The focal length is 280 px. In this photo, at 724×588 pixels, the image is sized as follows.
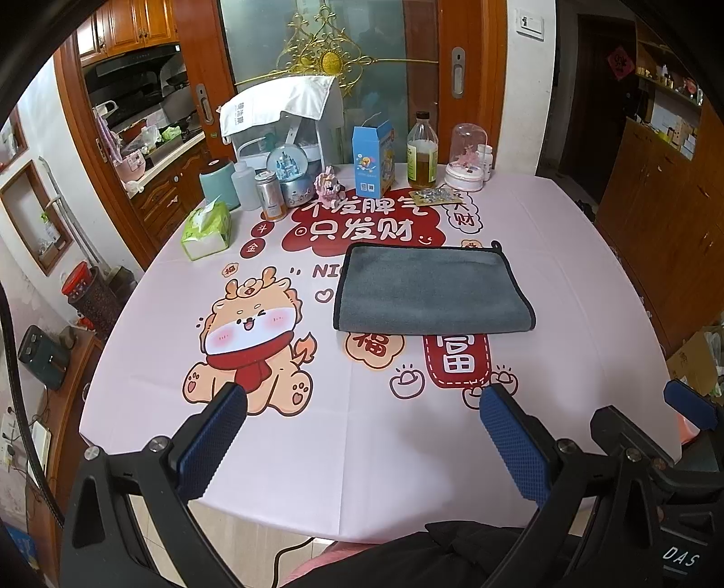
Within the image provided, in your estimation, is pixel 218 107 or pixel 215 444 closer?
pixel 215 444

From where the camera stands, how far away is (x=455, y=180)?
62.9 cm

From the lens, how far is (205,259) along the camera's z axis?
542 mm

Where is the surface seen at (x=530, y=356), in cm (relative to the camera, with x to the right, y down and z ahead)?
(24.7, 7.3, 34.6)

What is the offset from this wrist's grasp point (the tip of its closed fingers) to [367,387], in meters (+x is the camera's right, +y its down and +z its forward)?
(0.010, 0.069, 0.215)

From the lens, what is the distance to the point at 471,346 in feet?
1.210

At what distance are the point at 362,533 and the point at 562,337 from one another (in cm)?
39.8

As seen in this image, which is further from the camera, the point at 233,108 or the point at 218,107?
the point at 218,107

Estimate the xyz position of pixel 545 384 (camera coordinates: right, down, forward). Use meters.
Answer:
(0.260, 0.109, 0.317)

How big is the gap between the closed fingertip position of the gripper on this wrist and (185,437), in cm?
8.3

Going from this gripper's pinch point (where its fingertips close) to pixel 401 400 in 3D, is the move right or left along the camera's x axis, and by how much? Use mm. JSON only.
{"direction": "right", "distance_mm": 51}

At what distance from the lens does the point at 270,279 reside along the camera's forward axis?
19.07 inches

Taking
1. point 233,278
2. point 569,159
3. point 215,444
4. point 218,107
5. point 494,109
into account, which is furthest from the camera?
point 569,159

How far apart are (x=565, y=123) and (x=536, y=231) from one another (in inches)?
121.37

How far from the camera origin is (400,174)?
2.333 feet

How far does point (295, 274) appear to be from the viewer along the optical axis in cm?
48.5

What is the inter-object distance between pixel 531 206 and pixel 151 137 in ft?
6.539

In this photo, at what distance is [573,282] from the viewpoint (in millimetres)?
424

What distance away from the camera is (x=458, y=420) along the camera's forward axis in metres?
0.306

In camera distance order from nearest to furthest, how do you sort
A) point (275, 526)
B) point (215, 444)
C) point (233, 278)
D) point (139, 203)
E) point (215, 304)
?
point (215, 444) → point (275, 526) → point (215, 304) → point (233, 278) → point (139, 203)

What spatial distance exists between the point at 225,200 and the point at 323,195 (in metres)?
0.275

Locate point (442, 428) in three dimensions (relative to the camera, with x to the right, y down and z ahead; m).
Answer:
(0.099, 0.147, 0.303)

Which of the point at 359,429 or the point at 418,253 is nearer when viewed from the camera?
the point at 359,429

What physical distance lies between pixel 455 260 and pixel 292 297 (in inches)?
11.32

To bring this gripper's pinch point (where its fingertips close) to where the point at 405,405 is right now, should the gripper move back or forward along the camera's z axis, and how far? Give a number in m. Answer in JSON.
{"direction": "forward", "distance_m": 0.196}

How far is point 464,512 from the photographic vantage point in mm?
235

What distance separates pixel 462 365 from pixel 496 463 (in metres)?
0.140
